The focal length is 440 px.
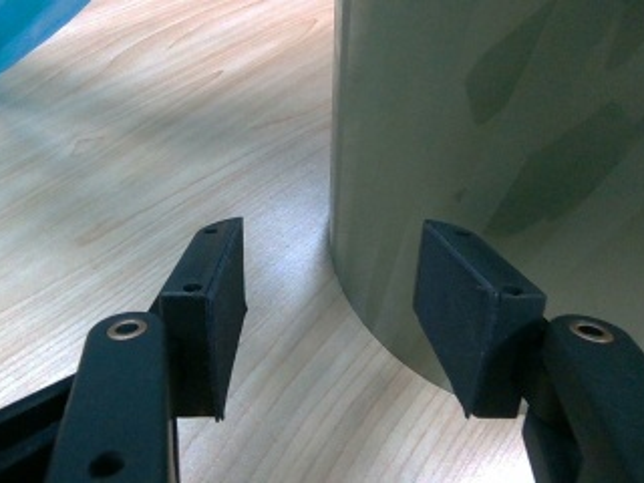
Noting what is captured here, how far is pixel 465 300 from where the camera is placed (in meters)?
0.085

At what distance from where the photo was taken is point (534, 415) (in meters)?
0.076

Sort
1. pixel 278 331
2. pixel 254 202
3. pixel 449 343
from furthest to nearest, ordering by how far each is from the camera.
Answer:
pixel 254 202 > pixel 278 331 > pixel 449 343

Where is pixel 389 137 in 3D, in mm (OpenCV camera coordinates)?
(16, -25, 106)

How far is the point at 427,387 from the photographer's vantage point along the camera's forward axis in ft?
0.580

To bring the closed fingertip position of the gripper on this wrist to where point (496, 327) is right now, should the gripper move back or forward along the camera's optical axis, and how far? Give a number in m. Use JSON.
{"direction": "back", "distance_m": 0.037}

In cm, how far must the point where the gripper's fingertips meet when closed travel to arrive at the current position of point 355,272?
6.6

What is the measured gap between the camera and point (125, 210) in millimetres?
215

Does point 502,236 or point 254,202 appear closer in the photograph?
point 502,236

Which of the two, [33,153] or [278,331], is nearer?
[278,331]

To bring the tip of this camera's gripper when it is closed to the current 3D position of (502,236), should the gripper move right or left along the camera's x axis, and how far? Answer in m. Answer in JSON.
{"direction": "right", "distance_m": 0.038}

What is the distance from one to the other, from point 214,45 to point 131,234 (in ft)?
0.562

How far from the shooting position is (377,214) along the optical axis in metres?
0.138

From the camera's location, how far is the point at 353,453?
0.525 feet

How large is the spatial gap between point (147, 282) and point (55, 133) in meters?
0.122

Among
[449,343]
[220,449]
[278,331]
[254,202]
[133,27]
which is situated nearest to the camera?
[449,343]

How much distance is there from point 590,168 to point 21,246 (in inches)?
8.79

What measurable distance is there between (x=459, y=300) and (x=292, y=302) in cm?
11.4

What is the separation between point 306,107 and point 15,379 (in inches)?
8.23

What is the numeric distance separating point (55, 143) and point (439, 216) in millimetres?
227

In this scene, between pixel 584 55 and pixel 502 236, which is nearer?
pixel 584 55

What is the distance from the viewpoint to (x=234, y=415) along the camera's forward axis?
163 mm

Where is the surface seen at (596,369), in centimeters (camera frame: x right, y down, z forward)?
(3.9, 1.8, 6.4)

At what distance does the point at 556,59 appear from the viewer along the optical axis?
0.072 m

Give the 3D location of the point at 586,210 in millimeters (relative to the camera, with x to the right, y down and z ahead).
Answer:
(50, -6, 86)

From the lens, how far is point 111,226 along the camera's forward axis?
20.8 cm

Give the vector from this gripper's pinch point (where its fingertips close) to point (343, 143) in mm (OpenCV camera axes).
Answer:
(5, -39, 28)
